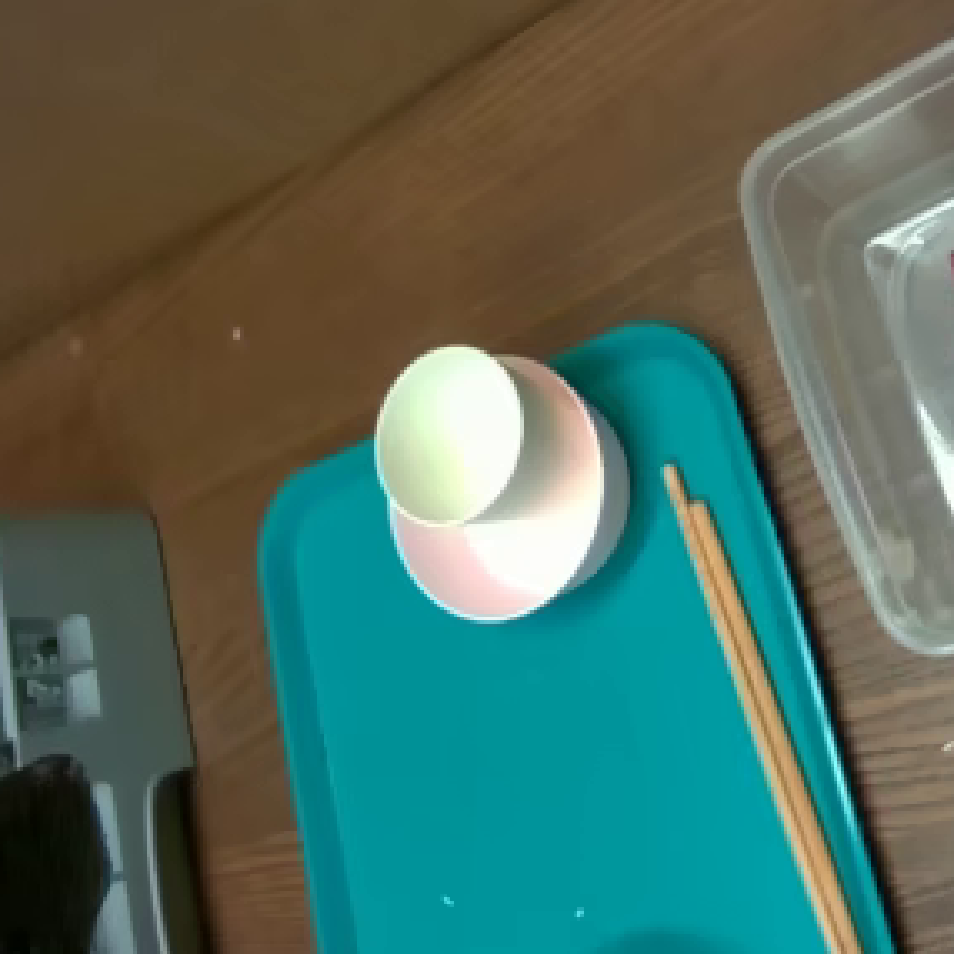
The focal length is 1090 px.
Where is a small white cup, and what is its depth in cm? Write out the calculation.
Position in the image: (465, 438)
Edge pixels: (402, 512), (518, 379)
Size in pixels = sqrt((518 - 402)^2 + (512 - 379)^2) = 176 px
Real size: about 7.8 cm
Distance from the camera = focal length * real size / size in pixels = 1090 * 7.8 / 176 = 48.3 cm
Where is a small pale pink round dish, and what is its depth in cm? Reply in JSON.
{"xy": [495, 565], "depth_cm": 48.8}
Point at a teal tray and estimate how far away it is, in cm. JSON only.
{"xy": [552, 878], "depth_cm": 50.6}
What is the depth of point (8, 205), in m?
0.621
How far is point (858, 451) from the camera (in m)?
0.435
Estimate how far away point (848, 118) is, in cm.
37.2
